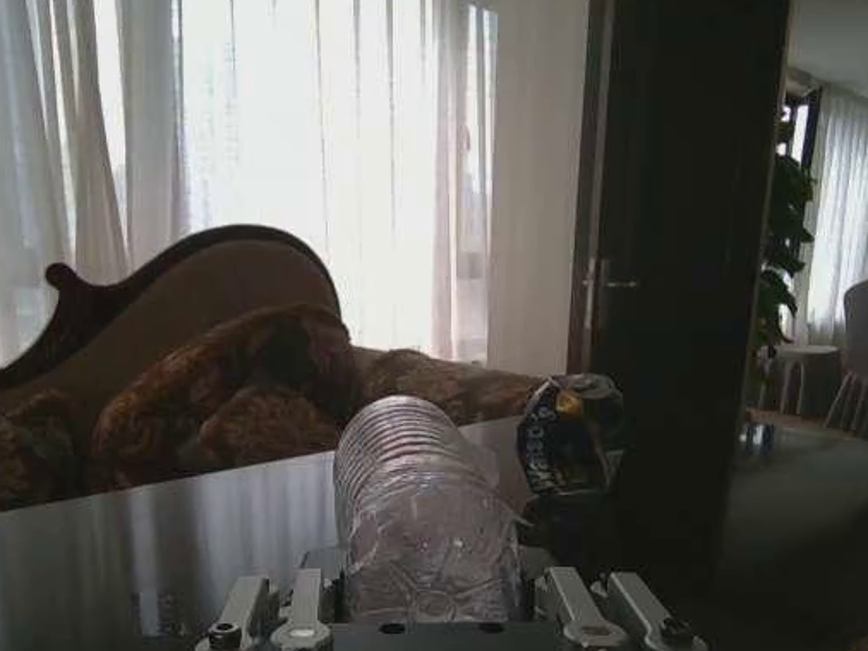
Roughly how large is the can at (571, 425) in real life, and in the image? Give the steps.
Physical span ≈ 9.8 cm
Opposite edges: (571, 375), (571, 497)
Apparent span = 497 - 375 = 122 px
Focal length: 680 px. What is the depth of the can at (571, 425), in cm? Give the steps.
Distance from the camera = focal length * physical span / apparent span = 680 * 9.8 / 122 = 54.6 cm
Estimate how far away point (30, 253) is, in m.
2.074
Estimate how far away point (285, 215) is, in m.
2.594
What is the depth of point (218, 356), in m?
1.610
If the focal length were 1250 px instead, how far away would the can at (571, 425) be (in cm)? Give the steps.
Distance from the camera = focal length * physical span / apparent span = 1250 * 9.8 / 122 = 100.4 cm
